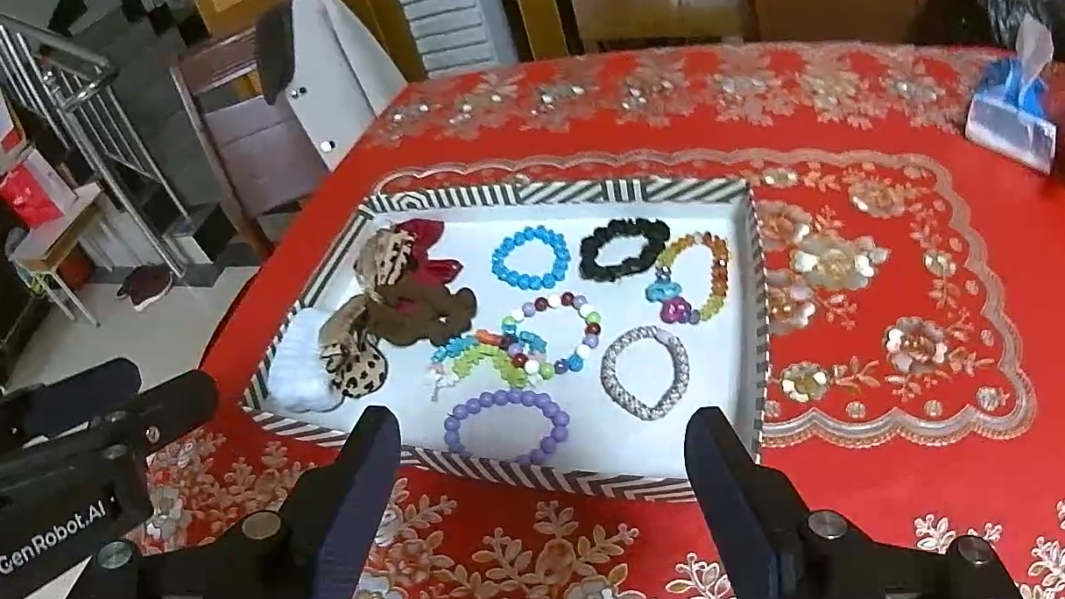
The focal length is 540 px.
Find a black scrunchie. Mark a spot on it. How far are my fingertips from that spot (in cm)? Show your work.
Where the fingertips would meet: pixel (539, 428), depth ≈ 12.9 cm
Black scrunchie: pixel (624, 229), depth ≈ 39.4 cm
Forward = object depth − fingertip depth = 39.4 − 12.9 = 26.5 cm
Right of the fingertips ≈ 6.5 cm
Down from the fingertips ≈ -7.3 cm
Total distance = √(forward² + right² + down²) = √(26.5² + 6.5² + (-7.3)²) = 28.2 cm
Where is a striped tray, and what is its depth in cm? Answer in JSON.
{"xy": [589, 200], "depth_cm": 41.1}
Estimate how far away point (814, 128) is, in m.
0.452
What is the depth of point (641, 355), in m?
0.326
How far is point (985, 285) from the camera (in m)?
0.286
